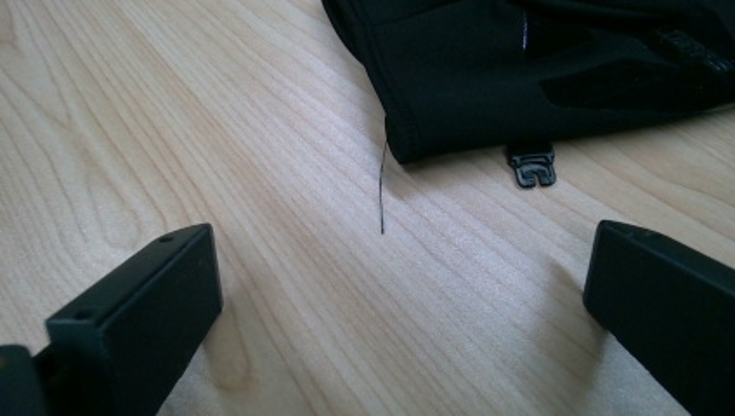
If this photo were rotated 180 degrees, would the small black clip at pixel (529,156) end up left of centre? yes
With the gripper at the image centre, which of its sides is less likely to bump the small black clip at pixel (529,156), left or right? left
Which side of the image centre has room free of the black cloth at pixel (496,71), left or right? left
